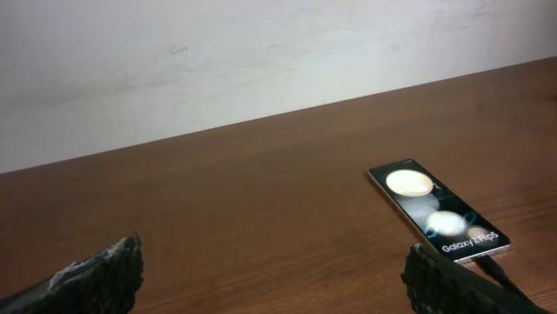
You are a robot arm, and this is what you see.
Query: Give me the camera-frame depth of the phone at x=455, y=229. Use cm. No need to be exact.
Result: 29
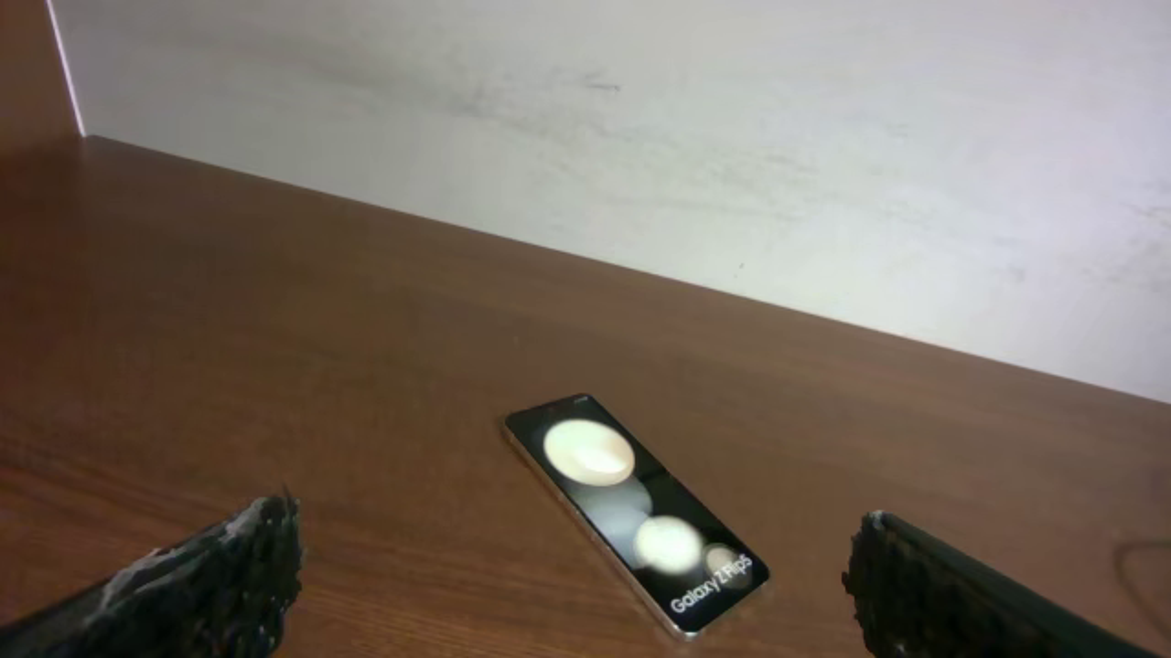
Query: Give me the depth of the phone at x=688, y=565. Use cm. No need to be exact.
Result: 30
